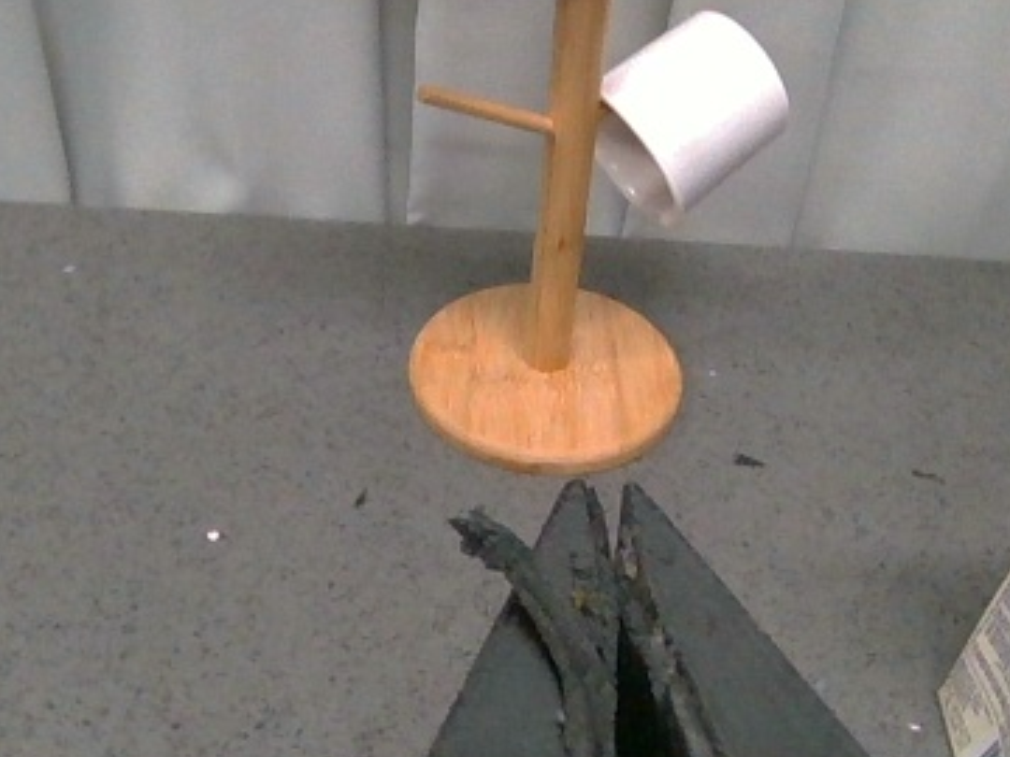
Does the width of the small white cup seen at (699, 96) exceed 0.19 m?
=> no
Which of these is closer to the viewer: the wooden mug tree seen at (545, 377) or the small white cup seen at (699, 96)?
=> The small white cup, it seems.
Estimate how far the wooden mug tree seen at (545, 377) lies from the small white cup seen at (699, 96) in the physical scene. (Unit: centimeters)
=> ~15.2 cm
